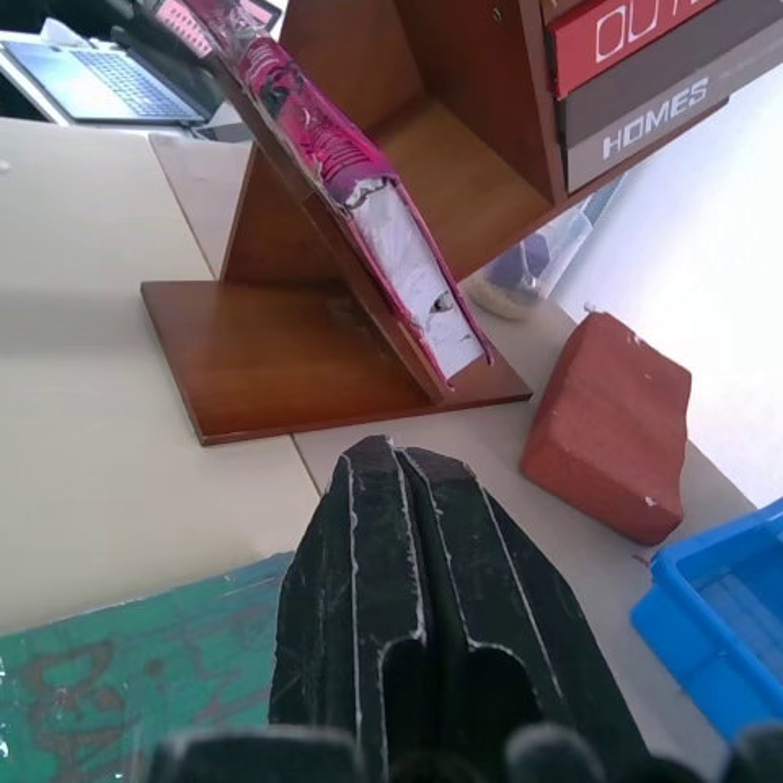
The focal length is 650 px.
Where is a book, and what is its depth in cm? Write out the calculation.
Location: (346, 170)
Endpoints: (320, 194), (380, 153)
Size in pixels = √((380 − 320)² + (194 − 153)²) = 73 px
Real size ≈ 2.9 cm
Depth = focal length × real size ÷ size in pixels = 650 × 2.9 ÷ 73 = 25.8 cm
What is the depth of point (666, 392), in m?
0.587
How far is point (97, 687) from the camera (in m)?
0.257
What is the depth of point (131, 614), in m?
0.284
